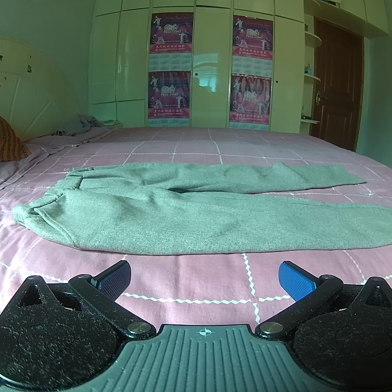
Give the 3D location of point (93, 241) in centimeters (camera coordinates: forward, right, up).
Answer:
(26.5, -13.3, -5.8)

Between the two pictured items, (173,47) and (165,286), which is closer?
(165,286)

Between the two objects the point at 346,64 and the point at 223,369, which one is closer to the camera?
the point at 223,369

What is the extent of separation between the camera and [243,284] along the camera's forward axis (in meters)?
0.223

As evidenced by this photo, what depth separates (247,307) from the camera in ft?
0.651

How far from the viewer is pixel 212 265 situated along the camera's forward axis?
25.2 centimetres

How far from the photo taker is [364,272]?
21.7 cm

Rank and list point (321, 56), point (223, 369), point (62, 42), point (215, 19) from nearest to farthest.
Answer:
point (223, 369), point (62, 42), point (215, 19), point (321, 56)

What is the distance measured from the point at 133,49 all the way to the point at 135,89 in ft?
1.356

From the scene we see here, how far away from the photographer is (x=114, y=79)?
5.995 ft

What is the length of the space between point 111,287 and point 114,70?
7.255 feet

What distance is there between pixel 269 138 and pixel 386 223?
0.856 m

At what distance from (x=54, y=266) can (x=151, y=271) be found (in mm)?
127

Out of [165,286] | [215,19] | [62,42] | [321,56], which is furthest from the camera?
[321,56]

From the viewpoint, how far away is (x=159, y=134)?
1138mm

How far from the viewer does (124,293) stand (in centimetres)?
21.1

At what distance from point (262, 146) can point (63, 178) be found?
749 millimetres

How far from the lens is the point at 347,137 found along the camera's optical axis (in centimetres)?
253.1

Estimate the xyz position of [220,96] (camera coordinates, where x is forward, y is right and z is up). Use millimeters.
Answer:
(1940, 217, 927)

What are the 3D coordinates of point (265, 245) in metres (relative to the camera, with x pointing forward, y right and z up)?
(0.278, 0.090, -0.063)

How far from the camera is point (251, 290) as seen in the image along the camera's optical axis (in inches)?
8.54

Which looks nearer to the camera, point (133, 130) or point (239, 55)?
point (133, 130)
